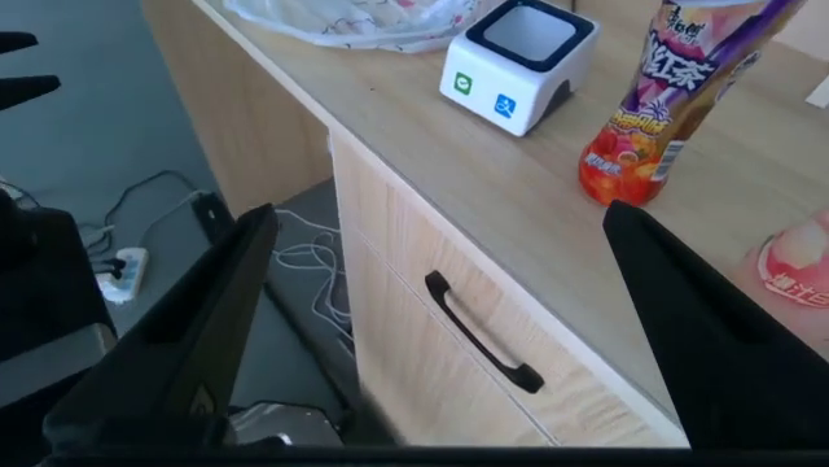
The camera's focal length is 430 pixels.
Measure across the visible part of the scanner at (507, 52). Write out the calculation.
Real size ≈ 11.3 cm
Opposite edges: (468, 30), (574, 90)
Size in pixels = √((574 − 468)² + (90 − 30)²) = 122 px
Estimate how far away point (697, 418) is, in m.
0.08
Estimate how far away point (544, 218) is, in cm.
33.4
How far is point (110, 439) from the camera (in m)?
0.06
